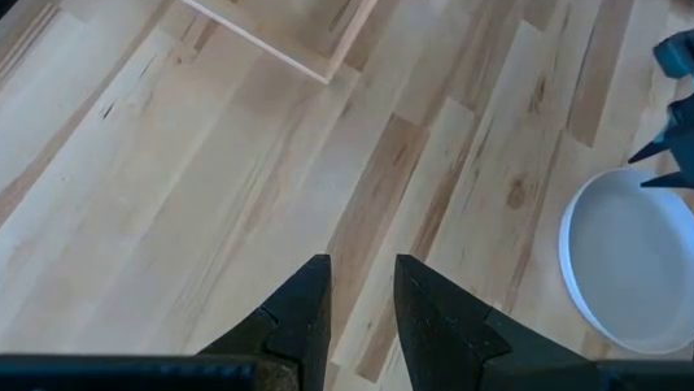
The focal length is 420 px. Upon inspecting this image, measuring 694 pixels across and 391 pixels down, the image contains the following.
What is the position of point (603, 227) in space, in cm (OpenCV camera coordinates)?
(27.3, 3.5, 45.4)

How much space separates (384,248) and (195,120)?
19.9 cm

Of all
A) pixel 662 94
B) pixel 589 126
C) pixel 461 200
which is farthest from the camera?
pixel 662 94

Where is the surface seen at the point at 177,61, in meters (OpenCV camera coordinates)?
(-0.148, -0.116, 0.359)

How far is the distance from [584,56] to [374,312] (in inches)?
15.66

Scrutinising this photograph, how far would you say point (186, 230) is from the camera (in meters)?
0.331

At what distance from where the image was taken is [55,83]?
0.325 metres

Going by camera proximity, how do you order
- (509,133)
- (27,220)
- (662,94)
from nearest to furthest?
(27,220), (509,133), (662,94)

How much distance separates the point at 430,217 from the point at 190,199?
215 millimetres

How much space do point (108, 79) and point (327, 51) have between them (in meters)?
0.195

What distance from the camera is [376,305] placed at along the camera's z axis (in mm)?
364

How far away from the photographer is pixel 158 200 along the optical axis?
1.081ft

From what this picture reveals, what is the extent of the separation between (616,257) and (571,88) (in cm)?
19.4

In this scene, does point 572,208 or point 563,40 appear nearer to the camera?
point 572,208

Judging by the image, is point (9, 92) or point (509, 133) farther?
point (509, 133)

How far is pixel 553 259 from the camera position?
42.9cm

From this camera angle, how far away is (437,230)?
398mm

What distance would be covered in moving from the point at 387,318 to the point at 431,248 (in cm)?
7.7

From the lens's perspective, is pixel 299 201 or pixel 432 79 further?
pixel 432 79

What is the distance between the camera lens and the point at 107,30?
1.135 feet

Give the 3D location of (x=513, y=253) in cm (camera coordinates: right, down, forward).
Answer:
(16.2, 5.7, 41.7)

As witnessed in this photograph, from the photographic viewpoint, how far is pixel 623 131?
1.634 feet

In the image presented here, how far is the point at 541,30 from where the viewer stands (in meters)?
0.498
